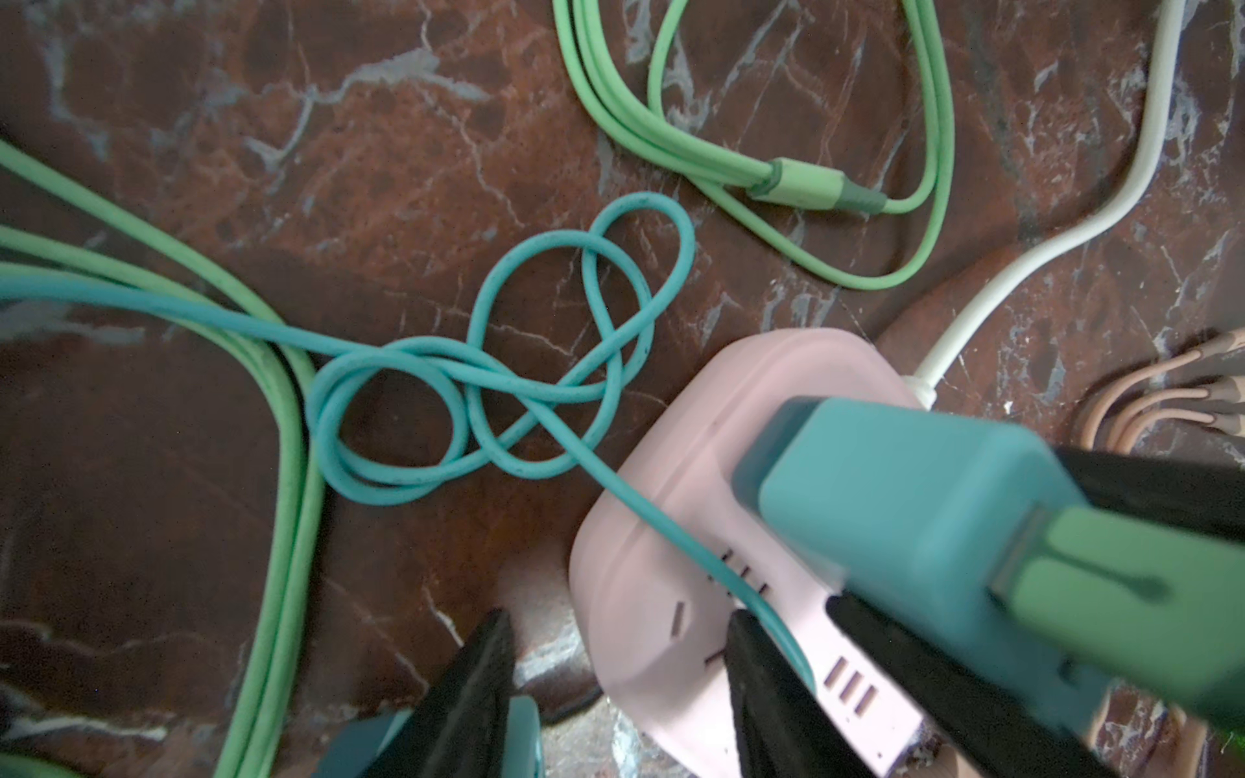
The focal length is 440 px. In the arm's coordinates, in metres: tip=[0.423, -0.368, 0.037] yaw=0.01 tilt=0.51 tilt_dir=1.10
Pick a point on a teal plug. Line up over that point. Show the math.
Teal plug: pixel (909, 512)
Where the gripper would land: (616, 639)
Gap right in the image ~ 0.027 m
Gap up in the image ~ 0.036 m
Image right, in the arm's axes = (cos(yaw), sin(yaw)) = (cos(0.01), sin(0.01)) = (1.000, 0.010)
Image up, in the arm's axes = (-sin(yaw), cos(yaw)) = (-0.010, 1.000)
Move = gap right * image right + gap up * image up = 0.027 * (1.000, 0.010) + 0.036 * (-0.010, 1.000) = (0.027, 0.036) m
New position = tip + move = (0.423, -0.368) + (0.027, 0.036) = (0.450, -0.332) m
Length of the move = sqrt(0.027**2 + 0.036**2) = 0.045 m
Lined up before moving (within 0.02 m)? 0.045 >= 0.02, so no
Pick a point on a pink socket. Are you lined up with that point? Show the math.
Pink socket: pixel (649, 577)
Where the gripper would land: (616, 639)
Gap right in the image ~ 0.006 m
Gap up in the image ~ 0.013 m
Image right, in the arm's axes = (cos(yaw), sin(yaw)) = (cos(0.01), sin(0.01)) = (1.000, 0.010)
Image up, in the arm's axes = (-sin(yaw), cos(yaw)) = (-0.010, 1.000)
Move = gap right * image right + gap up * image up = 0.006 * (1.000, 0.010) + 0.013 * (-0.010, 1.000) = (0.006, 0.013) m
New position = tip + move = (0.423, -0.368) + (0.006, 0.013) = (0.429, -0.355) m
Length of the move = sqrt(0.006**2 + 0.013**2) = 0.014 m
Lined up (within 0.02 m)? 0.014 < 0.02, so yes
